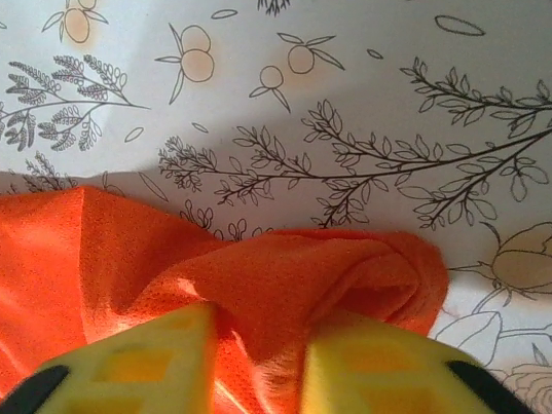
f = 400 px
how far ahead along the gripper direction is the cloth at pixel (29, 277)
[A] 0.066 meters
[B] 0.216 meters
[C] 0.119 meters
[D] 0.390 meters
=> [A]
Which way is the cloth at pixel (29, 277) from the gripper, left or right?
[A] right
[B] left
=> [B]
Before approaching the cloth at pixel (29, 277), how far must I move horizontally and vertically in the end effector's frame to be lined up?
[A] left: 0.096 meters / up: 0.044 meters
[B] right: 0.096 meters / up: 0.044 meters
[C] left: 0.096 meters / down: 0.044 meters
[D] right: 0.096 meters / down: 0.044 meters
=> [C]
